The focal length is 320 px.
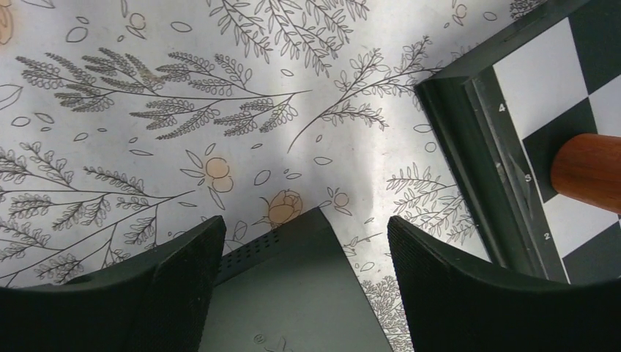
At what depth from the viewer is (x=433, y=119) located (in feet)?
0.52

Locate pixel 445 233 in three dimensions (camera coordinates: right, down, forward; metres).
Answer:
(0.078, 0.031, 0.182)

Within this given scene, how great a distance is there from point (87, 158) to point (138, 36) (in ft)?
0.18

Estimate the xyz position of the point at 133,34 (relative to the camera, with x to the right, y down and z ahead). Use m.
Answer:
(-0.072, -0.059, 0.126)

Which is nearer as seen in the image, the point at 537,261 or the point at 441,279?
the point at 441,279

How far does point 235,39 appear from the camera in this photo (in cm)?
13.4

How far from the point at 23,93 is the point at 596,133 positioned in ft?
0.78

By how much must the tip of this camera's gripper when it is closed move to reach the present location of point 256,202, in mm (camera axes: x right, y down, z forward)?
(-25, -8, 5)

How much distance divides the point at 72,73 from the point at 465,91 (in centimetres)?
15.8

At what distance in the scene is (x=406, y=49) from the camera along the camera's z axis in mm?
150

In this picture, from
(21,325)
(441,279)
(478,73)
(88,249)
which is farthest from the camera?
(88,249)

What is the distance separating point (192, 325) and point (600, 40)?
19.2cm

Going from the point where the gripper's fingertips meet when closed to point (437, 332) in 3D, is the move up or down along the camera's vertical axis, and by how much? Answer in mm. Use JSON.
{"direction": "down", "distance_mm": 26}

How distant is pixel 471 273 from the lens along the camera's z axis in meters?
0.08

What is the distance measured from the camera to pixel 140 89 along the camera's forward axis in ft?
0.43

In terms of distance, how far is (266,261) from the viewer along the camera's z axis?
0.14 meters

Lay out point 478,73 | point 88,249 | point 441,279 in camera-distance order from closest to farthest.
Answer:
point 441,279 < point 478,73 < point 88,249

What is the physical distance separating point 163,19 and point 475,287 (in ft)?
0.47

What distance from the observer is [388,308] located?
0.616 feet

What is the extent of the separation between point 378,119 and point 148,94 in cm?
10.6

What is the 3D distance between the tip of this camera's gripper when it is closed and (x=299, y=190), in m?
0.02

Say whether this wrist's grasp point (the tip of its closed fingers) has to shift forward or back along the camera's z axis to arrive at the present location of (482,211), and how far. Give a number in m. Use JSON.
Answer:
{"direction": "forward", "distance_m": 0.020}

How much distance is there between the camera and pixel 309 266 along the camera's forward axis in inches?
5.62

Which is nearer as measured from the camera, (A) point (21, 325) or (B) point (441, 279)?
(A) point (21, 325)

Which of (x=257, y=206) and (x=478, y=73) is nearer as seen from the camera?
(x=478, y=73)

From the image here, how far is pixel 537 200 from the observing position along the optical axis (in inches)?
5.61

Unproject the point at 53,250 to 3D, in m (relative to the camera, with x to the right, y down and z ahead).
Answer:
(-0.117, 0.032, 0.141)
